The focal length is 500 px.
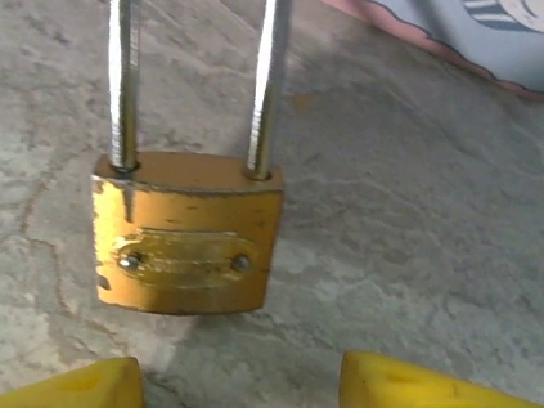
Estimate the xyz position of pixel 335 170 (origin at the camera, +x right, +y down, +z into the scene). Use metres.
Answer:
(0.013, -0.007, 0.103)

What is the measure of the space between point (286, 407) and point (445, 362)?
1.40 inches

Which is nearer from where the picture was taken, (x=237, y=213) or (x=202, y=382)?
(x=237, y=213)

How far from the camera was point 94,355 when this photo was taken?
94 millimetres

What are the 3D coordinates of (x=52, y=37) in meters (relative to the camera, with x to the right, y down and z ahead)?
(-0.041, -0.031, 0.091)

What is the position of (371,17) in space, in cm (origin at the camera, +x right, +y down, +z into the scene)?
(2.0, -3.7, 10.1)

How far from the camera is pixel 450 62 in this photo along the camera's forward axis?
0.354ft

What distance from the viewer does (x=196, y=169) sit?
0.258 ft

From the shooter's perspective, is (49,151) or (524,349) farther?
(524,349)

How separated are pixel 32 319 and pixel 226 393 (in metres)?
0.040

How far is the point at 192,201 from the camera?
0.075 metres

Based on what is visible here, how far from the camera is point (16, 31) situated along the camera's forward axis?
8.9 cm

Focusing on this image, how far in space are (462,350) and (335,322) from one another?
29mm

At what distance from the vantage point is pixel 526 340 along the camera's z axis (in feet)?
0.374

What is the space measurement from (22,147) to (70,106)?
0.012 metres

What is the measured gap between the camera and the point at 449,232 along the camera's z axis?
0.109m

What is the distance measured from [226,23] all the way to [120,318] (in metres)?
0.061

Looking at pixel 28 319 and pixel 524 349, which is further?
pixel 524 349

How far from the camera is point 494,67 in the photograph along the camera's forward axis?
0.103m

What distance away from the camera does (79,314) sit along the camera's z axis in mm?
93

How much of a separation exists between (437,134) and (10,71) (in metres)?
0.086
